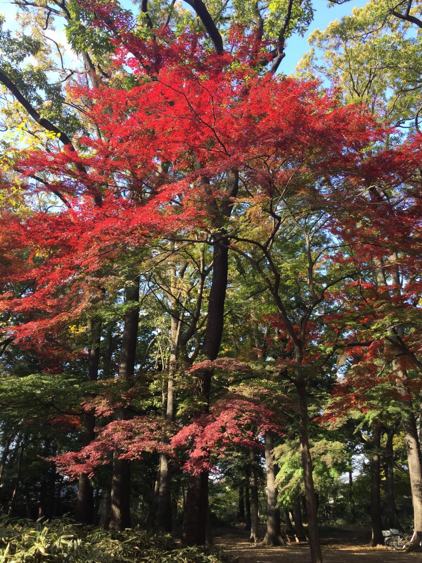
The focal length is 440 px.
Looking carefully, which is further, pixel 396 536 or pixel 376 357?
pixel 396 536

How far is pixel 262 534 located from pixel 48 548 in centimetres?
2110

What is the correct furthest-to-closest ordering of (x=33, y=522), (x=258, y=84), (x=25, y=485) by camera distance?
(x=25, y=485) > (x=258, y=84) > (x=33, y=522)

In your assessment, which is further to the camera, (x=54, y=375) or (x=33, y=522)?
(x=54, y=375)

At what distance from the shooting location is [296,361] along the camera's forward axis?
26.8 feet

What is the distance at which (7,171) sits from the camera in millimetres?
8752

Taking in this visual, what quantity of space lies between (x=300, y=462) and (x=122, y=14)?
12615 millimetres

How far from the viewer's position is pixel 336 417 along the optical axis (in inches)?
459

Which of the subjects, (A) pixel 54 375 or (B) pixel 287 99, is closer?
(B) pixel 287 99

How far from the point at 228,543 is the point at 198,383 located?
1417 centimetres

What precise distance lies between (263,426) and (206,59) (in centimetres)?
699

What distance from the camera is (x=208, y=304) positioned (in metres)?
9.18

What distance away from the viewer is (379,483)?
56.7 ft

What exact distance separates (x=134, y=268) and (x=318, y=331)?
19.0 feet

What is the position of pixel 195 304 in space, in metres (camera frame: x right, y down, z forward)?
(-0.43, 0.64, 12.42)

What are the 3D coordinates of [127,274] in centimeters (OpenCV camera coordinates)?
(-169, -14, 892)

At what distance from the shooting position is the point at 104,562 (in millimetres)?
4697

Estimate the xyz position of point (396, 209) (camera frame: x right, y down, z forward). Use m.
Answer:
(3.54, -1.37, 8.42)

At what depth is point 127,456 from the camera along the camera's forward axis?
743 cm

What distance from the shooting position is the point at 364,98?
1327cm

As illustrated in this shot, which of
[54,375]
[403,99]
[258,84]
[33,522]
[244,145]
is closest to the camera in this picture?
[33,522]

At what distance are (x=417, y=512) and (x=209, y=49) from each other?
1431cm

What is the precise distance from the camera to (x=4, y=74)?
11.3m
